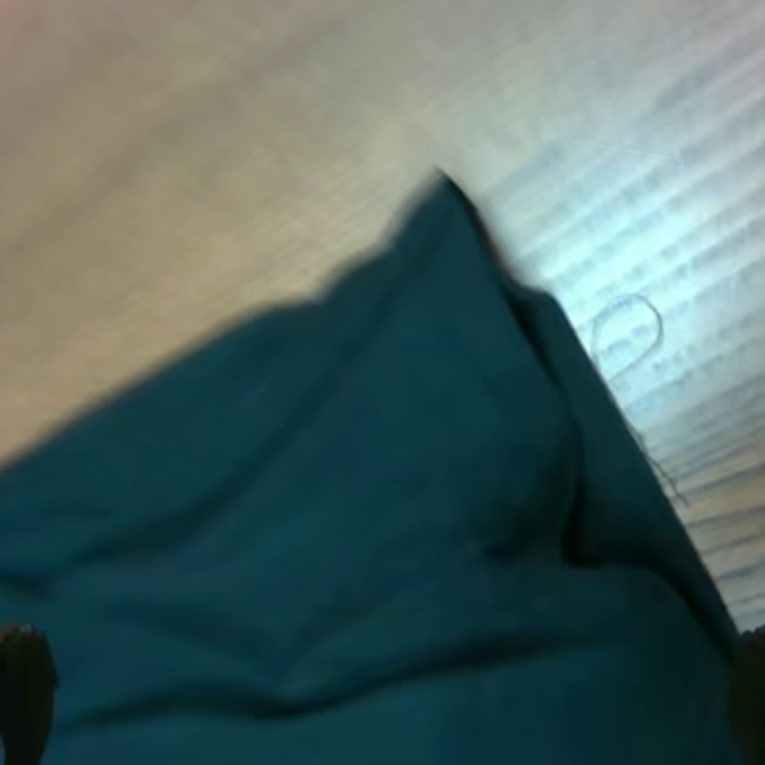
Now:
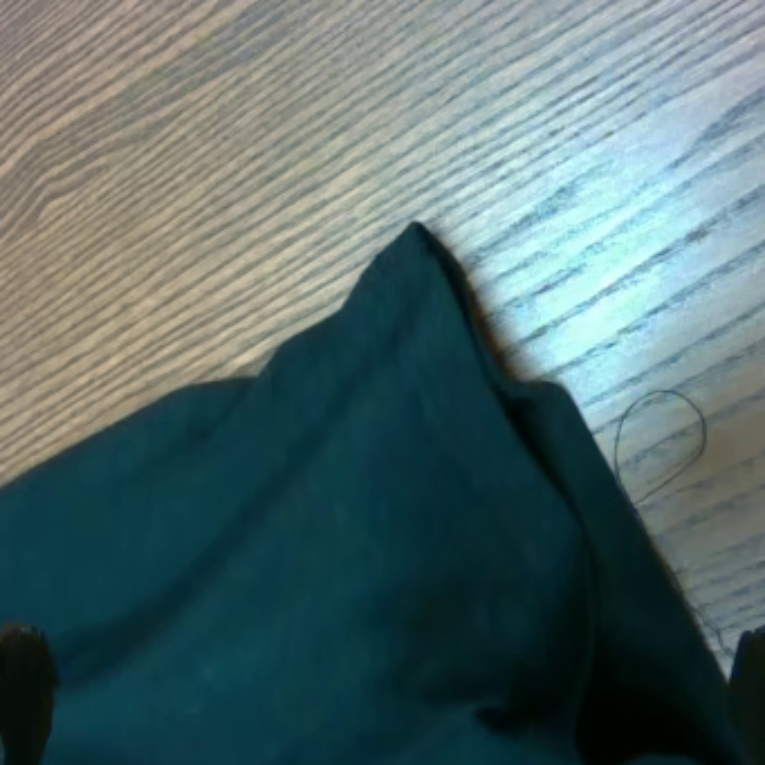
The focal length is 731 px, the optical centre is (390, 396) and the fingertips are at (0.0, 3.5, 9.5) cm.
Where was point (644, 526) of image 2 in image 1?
[616, 401]
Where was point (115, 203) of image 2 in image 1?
[198, 168]
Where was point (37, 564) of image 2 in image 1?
[121, 462]
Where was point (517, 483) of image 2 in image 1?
[519, 367]
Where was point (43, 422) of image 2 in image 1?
[130, 344]
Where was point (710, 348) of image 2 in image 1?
[663, 261]
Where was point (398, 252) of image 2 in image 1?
[424, 198]
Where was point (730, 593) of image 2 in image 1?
[681, 449]
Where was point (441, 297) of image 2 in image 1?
[461, 228]
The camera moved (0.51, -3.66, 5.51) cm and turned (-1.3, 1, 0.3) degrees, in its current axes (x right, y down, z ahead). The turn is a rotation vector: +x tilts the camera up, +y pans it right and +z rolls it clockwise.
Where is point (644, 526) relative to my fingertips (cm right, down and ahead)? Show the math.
In image 1: (616, 401)
Lens distortion: small
Without the rotation = (616, 401) rotated by (1.3, -1, -0.3) degrees = (602, 383)
Disparity in y = 383 - 526 = -143 px
Pixels from centre = 383 - 396 = -13 px
Depth = (focal length × move down - pixels from centre × move ahead) / disparity = (731 × (-3.66) - (-13) × 5.51) / (-143) = (-2675.46 - (-71.63)) / (-143) = -2603.83 / (-143) = 18.2 cm
Right of the camera = (x - centre x) × depth / focal length = (644 - 390) × 18.2 / 731 = 6.3 cm
Down from the camera = (y - centre y) × depth / focal length = (526 - 396) × 18.2 / 731 = 3.2 cm
Offset = (right, down, depth) - fingertips = (6.3, 3.2, 18.2) - (0.0, 3.5, 9.5) = (6.3, -0.3, 8.7) cm
Is that point where the fingertips would close? no
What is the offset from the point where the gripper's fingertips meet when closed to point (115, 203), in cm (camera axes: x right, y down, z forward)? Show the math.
In image 1: (198, 168)
Lens distortion: small
Without the rotation = (198, 168) rotated by (1.3, -1, -0.3) degrees = (182, 150)
Disparity in x = 182 - 115 = 67 px
Pixels from centre = 182 - 390 = -208 px
Depth = (focal length × move right - pixels from centre × move ahead) / disparity = (731 × 0.51 - (-208) × 5.51) / 67 = (372.81 - (-1146.08)) / 67 = 1518.89 / 67 = 22.7 cm
Right of the camera = (x - centre x) × depth / focal length = (115 - 390) × 22.7 / 731 = -8.5 cm
Down from the camera = (y - centre y) × depth / focal length = (203 - 396) × 22.7 / 731 = -6.0 cm
Offset = (right, down, depth) - fingertips = (-8.5, -6.0, 22.7) - (0.0, 3.5, 9.5) = (-8.5, -9.5, 13.2) cm
Is that point where the fingertips would close? no
